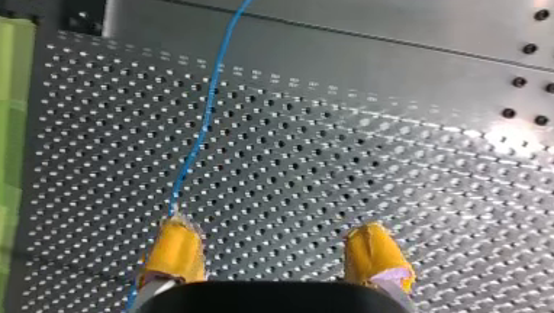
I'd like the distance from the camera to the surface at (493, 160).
43.1 cm

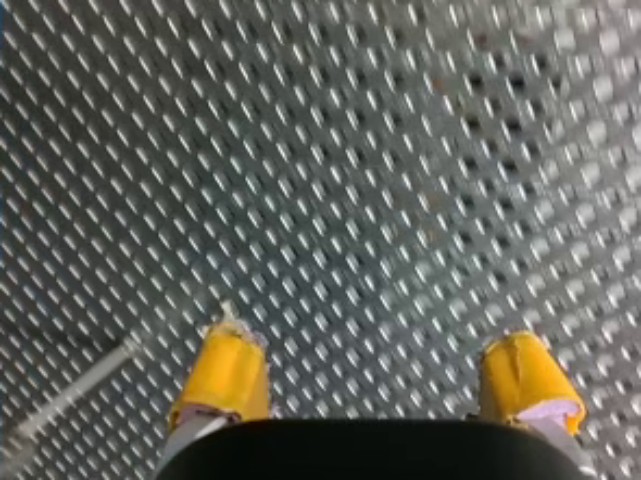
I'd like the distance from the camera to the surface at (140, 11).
36.7 cm

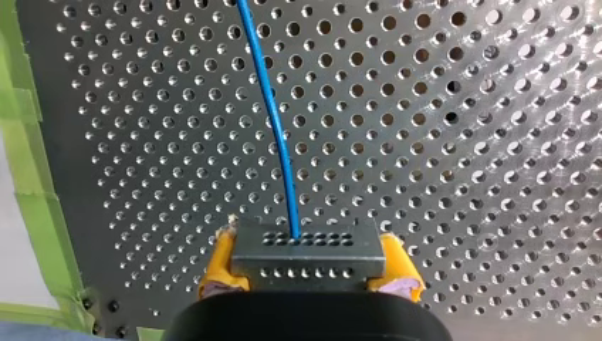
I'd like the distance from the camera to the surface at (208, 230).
35.0 cm

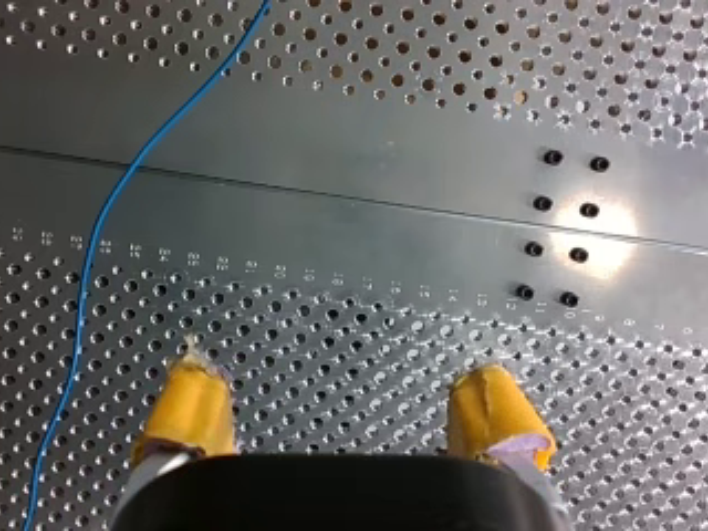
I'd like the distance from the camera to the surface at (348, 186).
44.4 cm

